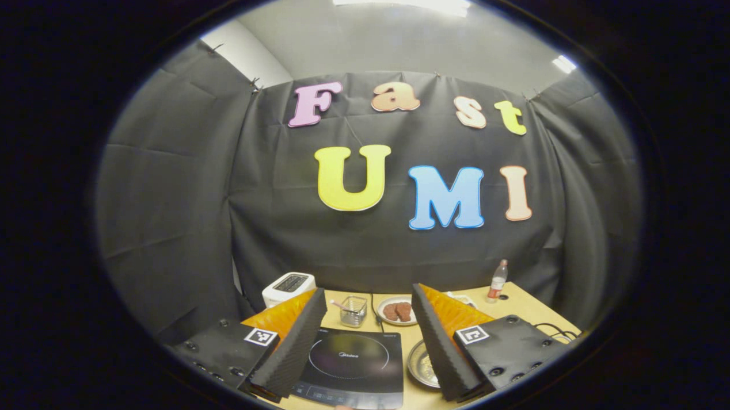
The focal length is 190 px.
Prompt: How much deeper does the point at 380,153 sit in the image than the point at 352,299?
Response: 19.7 centimeters.

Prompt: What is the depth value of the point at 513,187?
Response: 72.9 centimeters.

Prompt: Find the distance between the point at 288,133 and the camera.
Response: 86.0 centimeters.

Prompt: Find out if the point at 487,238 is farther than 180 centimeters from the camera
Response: No.

